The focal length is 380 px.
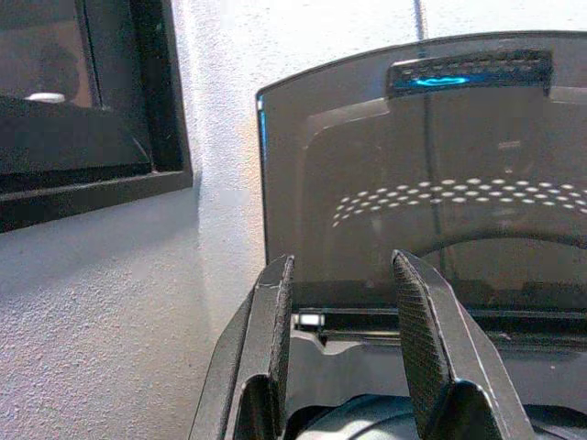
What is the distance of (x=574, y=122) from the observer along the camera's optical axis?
35.6 cm

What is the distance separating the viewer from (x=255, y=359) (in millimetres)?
72

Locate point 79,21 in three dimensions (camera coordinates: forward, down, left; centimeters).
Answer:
(43.4, -22.9, 25.3)

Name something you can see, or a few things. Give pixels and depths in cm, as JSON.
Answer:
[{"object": "upright dark lid", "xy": [413, 184], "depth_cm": 39.7}]

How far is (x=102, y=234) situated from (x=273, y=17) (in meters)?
0.38

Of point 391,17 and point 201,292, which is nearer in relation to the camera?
point 391,17

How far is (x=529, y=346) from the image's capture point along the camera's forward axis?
37.7 centimetres

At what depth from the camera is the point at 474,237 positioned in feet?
1.30

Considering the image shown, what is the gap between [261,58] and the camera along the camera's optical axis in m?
0.55

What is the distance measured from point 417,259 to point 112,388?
411mm

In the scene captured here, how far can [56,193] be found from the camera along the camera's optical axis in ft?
1.06

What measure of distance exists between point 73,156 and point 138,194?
0.256ft

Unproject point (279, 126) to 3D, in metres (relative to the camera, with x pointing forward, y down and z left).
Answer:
(0.413, -0.100, 0.019)

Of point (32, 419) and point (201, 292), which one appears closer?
point (32, 419)

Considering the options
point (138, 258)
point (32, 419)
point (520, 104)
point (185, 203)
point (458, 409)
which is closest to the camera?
point (458, 409)

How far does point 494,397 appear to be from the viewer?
63 millimetres

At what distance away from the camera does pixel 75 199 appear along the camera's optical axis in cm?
34.6

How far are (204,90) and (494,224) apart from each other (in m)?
0.44
